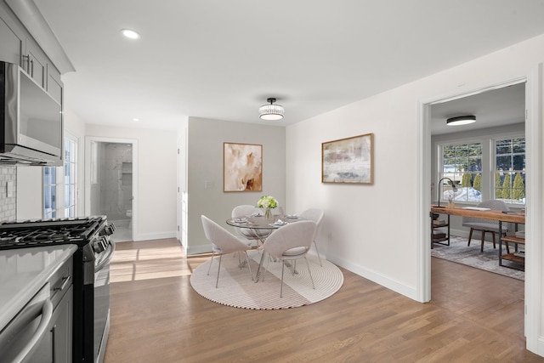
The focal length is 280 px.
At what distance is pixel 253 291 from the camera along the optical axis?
3.20 metres

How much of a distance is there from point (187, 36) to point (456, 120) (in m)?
4.73

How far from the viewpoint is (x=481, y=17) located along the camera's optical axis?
6.14 ft

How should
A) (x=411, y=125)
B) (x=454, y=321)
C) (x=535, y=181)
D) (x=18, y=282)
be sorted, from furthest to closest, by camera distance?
(x=411, y=125) > (x=454, y=321) > (x=535, y=181) > (x=18, y=282)

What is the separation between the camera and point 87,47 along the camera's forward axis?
7.48 ft

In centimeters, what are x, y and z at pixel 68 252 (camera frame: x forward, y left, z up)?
(144, 104, -36)

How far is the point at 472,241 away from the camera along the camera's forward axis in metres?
5.86

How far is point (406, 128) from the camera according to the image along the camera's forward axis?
10.3 feet

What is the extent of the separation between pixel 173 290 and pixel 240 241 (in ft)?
3.07

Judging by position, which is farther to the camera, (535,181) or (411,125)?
(411,125)

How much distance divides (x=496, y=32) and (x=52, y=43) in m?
3.31

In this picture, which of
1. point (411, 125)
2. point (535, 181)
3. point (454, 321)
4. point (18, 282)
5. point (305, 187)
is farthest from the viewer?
point (305, 187)

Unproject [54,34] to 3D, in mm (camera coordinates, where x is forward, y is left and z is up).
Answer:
(2076, 1610, 1090)

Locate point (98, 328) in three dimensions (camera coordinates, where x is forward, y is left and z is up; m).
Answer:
(1.79, 1.11, -0.94)

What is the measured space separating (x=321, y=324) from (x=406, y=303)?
3.45 feet

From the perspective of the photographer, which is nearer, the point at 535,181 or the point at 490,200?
the point at 535,181

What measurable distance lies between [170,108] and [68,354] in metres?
3.46

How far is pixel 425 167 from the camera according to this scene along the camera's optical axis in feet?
9.75

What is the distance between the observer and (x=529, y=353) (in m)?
2.12

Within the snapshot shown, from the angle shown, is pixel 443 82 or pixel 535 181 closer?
pixel 535 181

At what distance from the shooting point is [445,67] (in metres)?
2.68

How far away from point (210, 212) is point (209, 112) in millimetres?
1732

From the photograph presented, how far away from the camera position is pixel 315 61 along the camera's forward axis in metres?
2.58
